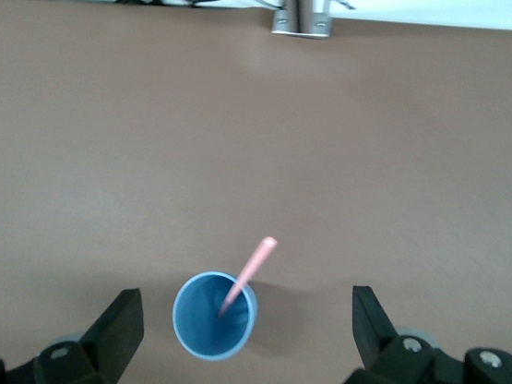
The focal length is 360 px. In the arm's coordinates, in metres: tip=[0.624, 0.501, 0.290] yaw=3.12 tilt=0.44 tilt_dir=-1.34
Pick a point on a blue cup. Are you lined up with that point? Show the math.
Blue cup: at (212, 338)
Where the gripper would land: (290, 282)
Offset right in the picture ≈ -0.081 m
Offset up in the picture ≈ -0.055 m
Picture right, in the arm's axes = (cos(yaw), sin(yaw)) = (cos(3.12), sin(3.12)) = (-1.000, 0.022)
Picture up, in the arm's axes = (-sin(yaw), cos(yaw)) = (-0.022, -1.000)
Move = offset right × picture right + offset up × picture up = -0.081 × (-1.000, 0.022) + (-0.055) × (-0.022, -1.000) = (0.082, 0.053) m
New position = tip + move = (0.624, 0.501) + (0.082, 0.053) = (0.706, 0.554) m
Distance to move = √(0.082² + 0.053²) = 0.098 m
Lined up (within 0.02 m)? 0.098 ≥ 0.02, so no
